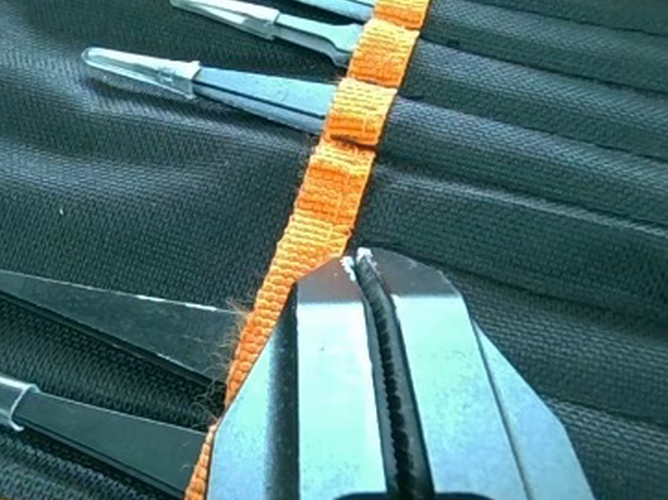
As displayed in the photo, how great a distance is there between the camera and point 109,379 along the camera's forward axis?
10.5cm

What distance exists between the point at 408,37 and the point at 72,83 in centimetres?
6.3

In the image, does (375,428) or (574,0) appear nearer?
(375,428)

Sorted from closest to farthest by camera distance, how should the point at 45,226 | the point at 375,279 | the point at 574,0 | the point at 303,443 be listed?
the point at 303,443 → the point at 375,279 → the point at 45,226 → the point at 574,0

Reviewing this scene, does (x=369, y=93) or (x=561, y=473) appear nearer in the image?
(x=561, y=473)

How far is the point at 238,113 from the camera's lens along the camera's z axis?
13.1cm

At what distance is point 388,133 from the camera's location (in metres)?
0.12

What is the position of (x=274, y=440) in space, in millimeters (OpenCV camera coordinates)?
(-5, 17, 65)

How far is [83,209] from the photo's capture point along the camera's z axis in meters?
0.11

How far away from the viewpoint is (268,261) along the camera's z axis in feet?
0.38

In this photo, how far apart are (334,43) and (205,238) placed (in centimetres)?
4.6

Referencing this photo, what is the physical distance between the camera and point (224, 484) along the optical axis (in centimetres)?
6.2

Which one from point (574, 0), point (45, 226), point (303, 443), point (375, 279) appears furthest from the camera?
point (574, 0)

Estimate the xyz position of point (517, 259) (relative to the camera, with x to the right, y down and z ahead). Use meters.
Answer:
(0.028, 0.001, 0.114)

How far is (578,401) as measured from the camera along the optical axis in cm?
10.3

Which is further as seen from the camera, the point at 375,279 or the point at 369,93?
the point at 369,93

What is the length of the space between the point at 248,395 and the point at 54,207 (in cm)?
6.1

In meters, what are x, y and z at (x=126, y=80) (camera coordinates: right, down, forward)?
(-0.039, -0.032, 0.132)

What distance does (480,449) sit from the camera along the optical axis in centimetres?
6.3

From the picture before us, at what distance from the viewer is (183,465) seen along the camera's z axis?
3.78 inches

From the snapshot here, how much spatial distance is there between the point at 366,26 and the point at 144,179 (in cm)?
5.0

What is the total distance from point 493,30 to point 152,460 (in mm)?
97
